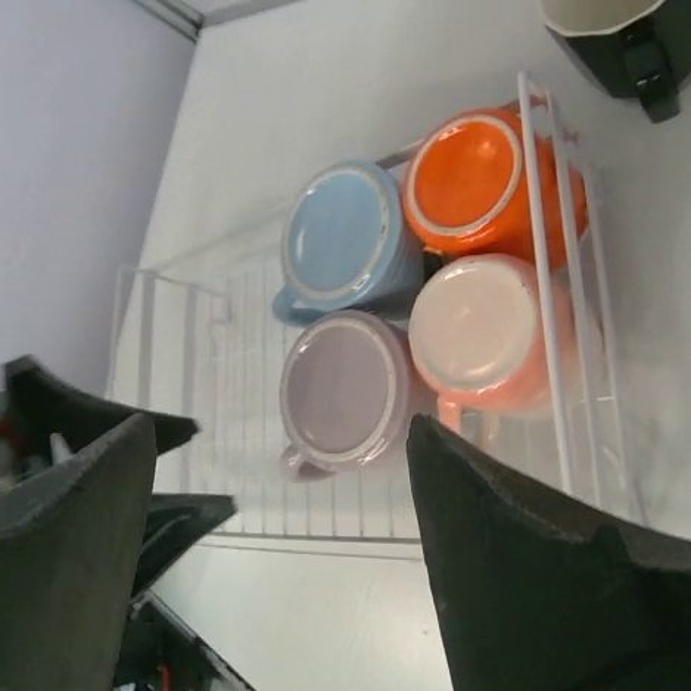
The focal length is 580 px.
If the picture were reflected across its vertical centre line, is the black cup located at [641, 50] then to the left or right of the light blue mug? left
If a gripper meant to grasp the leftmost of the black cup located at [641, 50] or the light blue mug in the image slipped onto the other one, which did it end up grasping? the black cup
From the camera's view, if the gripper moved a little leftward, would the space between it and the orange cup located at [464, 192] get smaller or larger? larger
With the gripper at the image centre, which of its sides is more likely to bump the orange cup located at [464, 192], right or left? right
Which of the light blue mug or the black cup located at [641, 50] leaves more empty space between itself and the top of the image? the light blue mug
